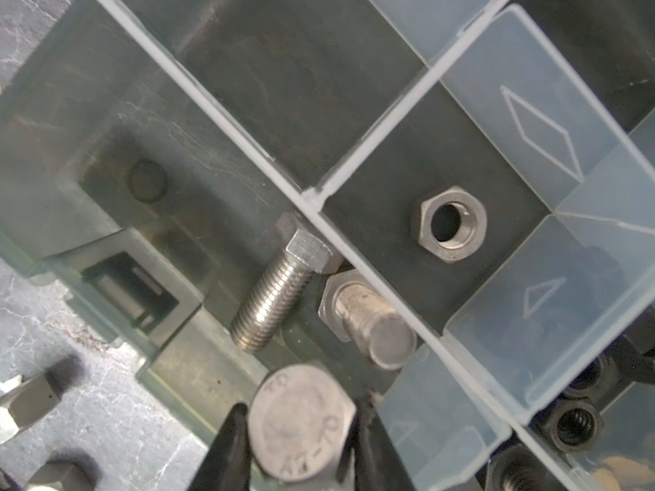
(1) Cutting a strip off one side of this photo to lose the lone hex nut at 449,229 but keep the silver hex-head screw at 302,443, which side should I cut, right or left?
Solution: right
(2) Cutting a strip off one side of this photo to lose the lone hex nut at 449,229 but keep the silver hex-head screw at 302,443, which side should I cut, left or right?
Solution: right
(3) In pixel coordinates where y counts downward from the top row, which of the silver hex-head screw at 302,443 or the lone hex nut at 449,229 has the larger y value?
Solution: the silver hex-head screw
(4) In a camera frame with z pointing forward, is the z-offset from the silver hex-head screw at 302,443 to the lone hex nut at 449,229 positive or negative?
Solution: positive
